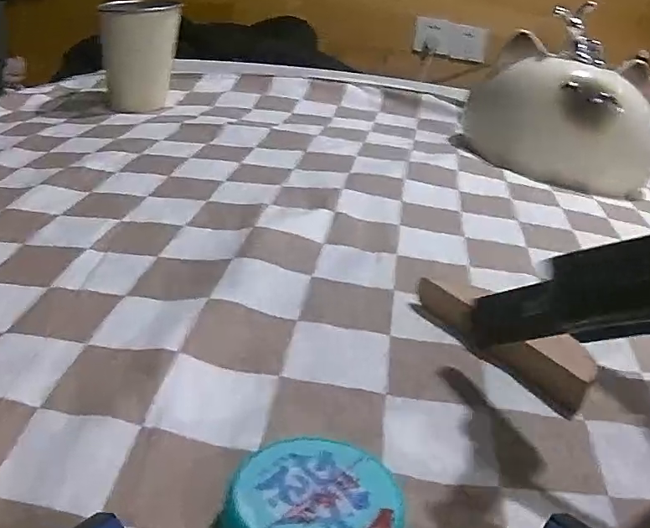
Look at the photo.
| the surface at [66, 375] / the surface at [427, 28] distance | 1367 mm |
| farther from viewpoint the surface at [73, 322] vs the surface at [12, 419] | the surface at [73, 322] |
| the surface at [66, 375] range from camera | 208 mm |
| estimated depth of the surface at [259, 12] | 1391 mm |
